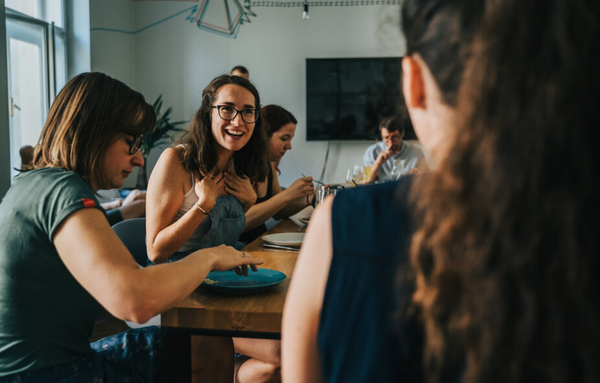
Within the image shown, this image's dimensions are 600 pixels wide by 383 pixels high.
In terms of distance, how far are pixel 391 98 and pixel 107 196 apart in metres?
3.09

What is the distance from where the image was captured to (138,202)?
3.32 m

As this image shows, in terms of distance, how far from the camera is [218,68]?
5.37m

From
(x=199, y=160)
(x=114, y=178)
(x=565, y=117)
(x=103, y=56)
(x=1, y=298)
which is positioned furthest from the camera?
(x=103, y=56)

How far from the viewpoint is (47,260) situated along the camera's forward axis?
3.22ft

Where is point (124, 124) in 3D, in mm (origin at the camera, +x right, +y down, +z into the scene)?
(-413, -158, 1107)

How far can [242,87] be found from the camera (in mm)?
1923

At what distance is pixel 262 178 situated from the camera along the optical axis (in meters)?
2.18

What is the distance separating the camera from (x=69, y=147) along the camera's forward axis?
1058mm

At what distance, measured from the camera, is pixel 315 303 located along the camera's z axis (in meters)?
0.51

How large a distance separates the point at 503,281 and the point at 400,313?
0.10 m

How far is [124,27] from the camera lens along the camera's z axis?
204 inches

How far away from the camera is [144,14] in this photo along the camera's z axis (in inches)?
211

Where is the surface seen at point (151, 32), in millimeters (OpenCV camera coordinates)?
(-1697, -1823, 5387)

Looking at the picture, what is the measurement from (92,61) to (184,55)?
1105mm

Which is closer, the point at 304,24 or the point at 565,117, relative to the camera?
the point at 565,117

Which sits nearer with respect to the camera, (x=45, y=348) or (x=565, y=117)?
(x=565, y=117)

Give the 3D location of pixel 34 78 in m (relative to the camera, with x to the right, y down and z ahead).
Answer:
(-2.33, -0.99, 4.12)

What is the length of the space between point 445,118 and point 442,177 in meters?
0.07

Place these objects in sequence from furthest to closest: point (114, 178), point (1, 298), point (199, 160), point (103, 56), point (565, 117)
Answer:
1. point (103, 56)
2. point (199, 160)
3. point (114, 178)
4. point (1, 298)
5. point (565, 117)

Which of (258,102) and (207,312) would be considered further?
(258,102)

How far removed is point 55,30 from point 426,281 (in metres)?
4.78

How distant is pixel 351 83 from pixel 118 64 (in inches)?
100
